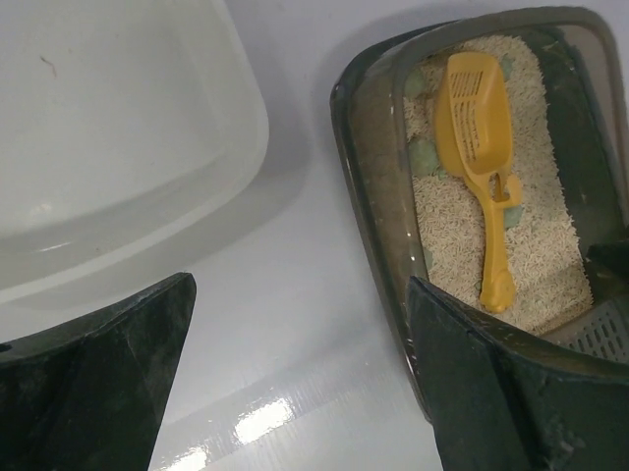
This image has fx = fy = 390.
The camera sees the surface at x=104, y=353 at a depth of 8.9 cm.
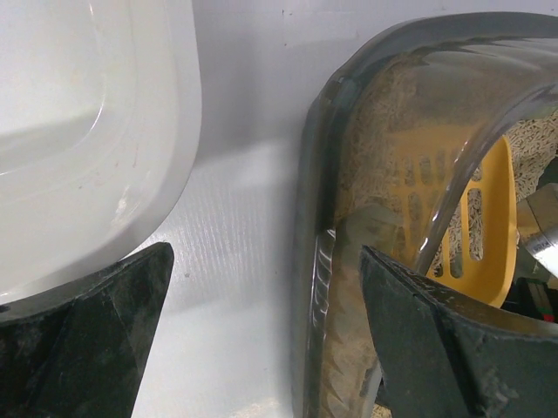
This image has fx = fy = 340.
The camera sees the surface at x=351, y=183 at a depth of 15.4 cm.
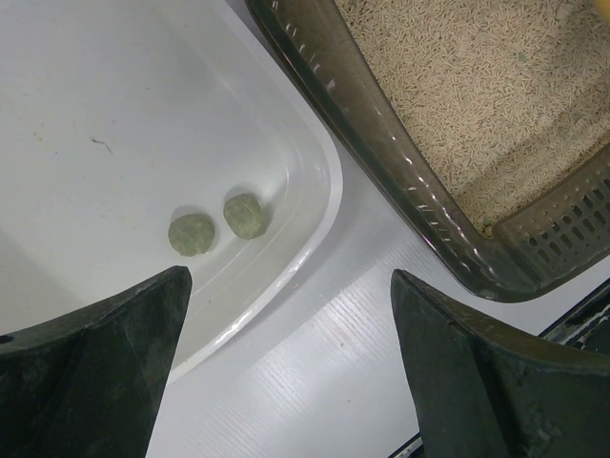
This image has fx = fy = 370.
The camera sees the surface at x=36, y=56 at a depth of 29.0 cm.
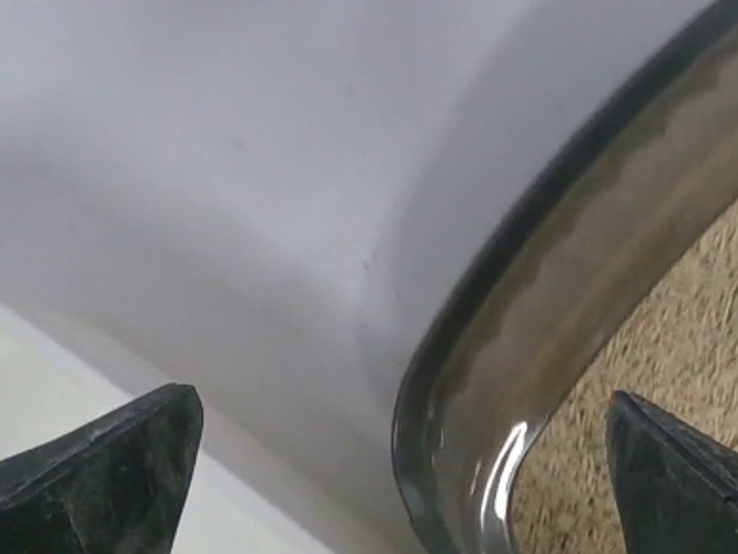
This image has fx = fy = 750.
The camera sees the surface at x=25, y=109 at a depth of 32.3 cm.
